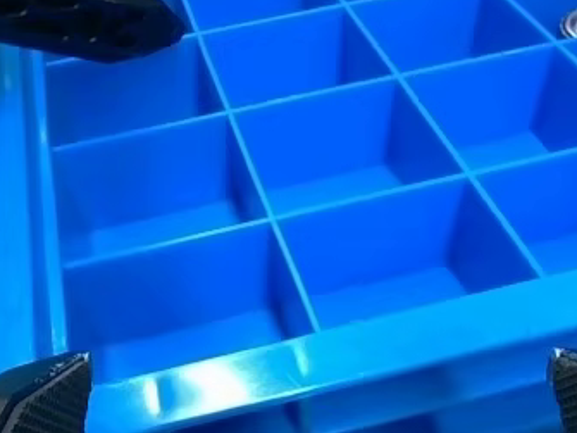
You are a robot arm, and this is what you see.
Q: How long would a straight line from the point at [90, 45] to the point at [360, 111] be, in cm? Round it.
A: roughly 9 centimetres
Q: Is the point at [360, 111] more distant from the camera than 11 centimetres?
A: yes
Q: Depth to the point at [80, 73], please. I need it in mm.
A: roughly 240 millimetres
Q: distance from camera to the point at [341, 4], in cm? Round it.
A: roughly 25 centimetres
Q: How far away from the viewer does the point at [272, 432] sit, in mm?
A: roughly 137 millimetres
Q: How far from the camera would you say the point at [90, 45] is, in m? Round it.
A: roughly 0.22 metres
